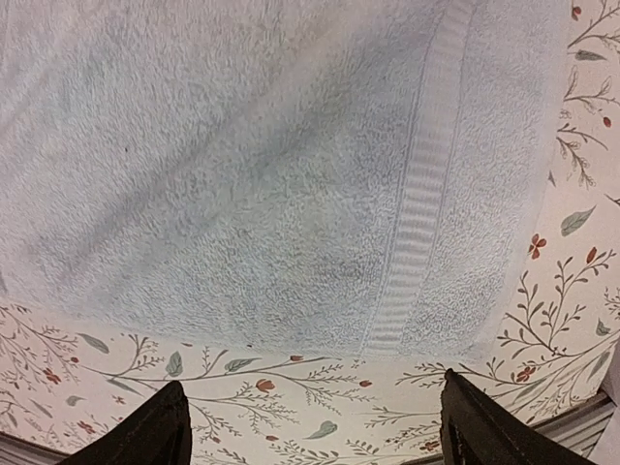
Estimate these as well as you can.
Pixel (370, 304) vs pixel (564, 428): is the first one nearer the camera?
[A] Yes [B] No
A
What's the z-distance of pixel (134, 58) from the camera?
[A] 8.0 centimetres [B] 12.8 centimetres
B
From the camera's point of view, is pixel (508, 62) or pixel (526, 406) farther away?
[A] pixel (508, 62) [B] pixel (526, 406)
B
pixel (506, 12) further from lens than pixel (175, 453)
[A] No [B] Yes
B
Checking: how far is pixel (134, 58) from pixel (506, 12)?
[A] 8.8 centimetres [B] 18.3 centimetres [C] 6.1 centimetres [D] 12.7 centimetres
B
